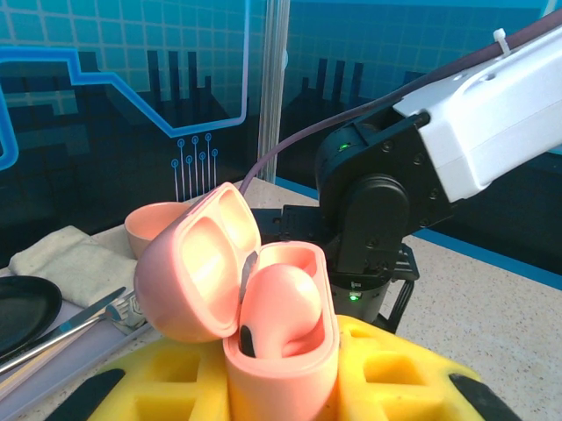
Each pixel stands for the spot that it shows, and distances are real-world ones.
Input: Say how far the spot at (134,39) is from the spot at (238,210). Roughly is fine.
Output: A string stretched from the spot at (134,39) to the spot at (238,210) would measure 57 cm.
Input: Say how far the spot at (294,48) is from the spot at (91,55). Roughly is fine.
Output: A string stretched from the spot at (294,48) to the spot at (91,55) would measure 44 cm.
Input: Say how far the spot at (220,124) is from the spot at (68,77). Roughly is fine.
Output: A string stretched from the spot at (220,124) to the spot at (68,77) would measure 32 cm.
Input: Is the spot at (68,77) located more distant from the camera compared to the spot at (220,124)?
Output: No.
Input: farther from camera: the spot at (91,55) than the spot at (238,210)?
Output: Yes.
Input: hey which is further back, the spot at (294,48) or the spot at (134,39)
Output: Comparing the spot at (294,48) with the spot at (134,39), the object at greater depth is the spot at (294,48).
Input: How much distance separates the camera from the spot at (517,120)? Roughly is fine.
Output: The distance between the lens and the spot at (517,120) is 17 cm.
